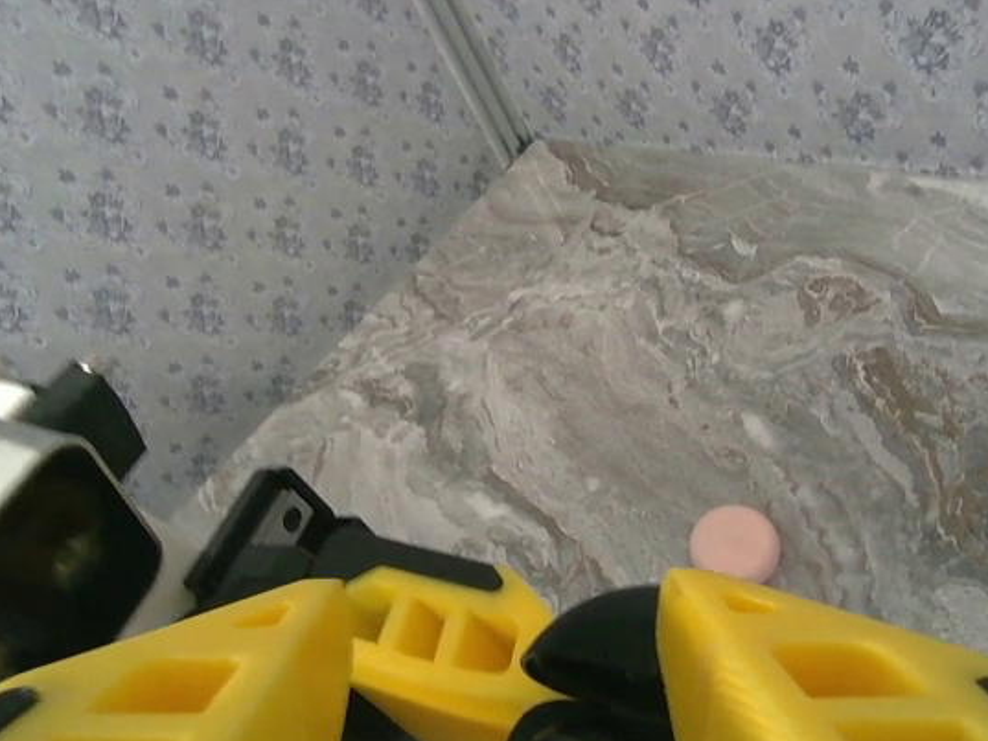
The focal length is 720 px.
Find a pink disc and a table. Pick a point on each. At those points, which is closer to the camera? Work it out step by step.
Pink disc: pixel (733, 537), depth: about 40.4 cm
Table: pixel (677, 317), depth: about 56.2 cm
Depths: 40.4 < 56.2
Closer: pink disc
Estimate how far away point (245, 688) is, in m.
0.064
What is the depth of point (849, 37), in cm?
52.8
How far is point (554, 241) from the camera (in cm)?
70.3
